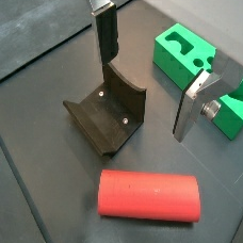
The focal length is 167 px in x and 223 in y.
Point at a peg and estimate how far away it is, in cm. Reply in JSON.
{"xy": [149, 195], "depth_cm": 24.5}
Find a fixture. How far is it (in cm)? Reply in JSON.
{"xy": [108, 111], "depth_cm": 34.7}
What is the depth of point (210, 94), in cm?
10.3
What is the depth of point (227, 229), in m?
0.258
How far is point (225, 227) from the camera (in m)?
0.260
